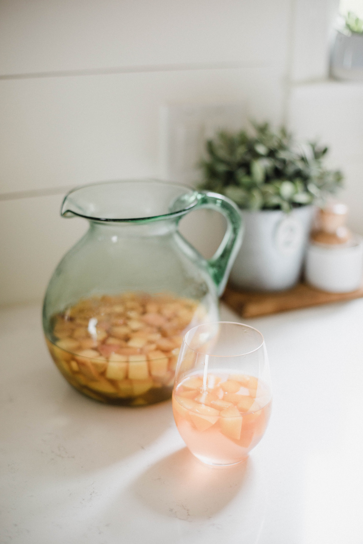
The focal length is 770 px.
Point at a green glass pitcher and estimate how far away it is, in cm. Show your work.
Pixel: (133, 288)
Edges: (93, 397), (172, 183)
Size in the image = √((172 − 93)² + (397 − 183)²) = 228 px
Physical size ≈ 24.2 cm
Distance from the camera = focal length × physical size ÷ size in the image = 770 × 24.2 ÷ 228 = 81.7 cm
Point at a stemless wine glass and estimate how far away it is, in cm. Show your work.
Pixel: (222, 391)
Edges: (220, 465), (223, 321)
Size in the image = √((223 − 220)² + (465 − 321)²) = 144 px
Physical size ≈ 13.4 cm
Distance from the camera = focal length × physical size ÷ size in the image = 770 × 13.4 ÷ 144 = 71.7 cm
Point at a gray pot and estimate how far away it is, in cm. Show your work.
Pixel: (272, 249)
Edges: (247, 289), (306, 205)
Size in the image = √((306 − 247)² + (289 − 205)²) = 103 px
Physical size ≈ 13.5 cm
Distance from the camera = focal length × physical size ÷ size in the image = 770 × 13.5 ÷ 103 = 100.9 cm
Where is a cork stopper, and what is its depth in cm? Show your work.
Pixel: (332, 225)
Edges: (326, 243), (339, 203)
Size in the image = √((339 − 326)² + (243 − 203)²) = 42 px
Physical size ≈ 5.7 cm
Distance from the camera = focal length × physical size ÷ size in the image = 770 × 5.7 ÷ 42 = 104.5 cm
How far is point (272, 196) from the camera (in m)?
0.973
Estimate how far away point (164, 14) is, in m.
0.975
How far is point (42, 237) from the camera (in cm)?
101.5
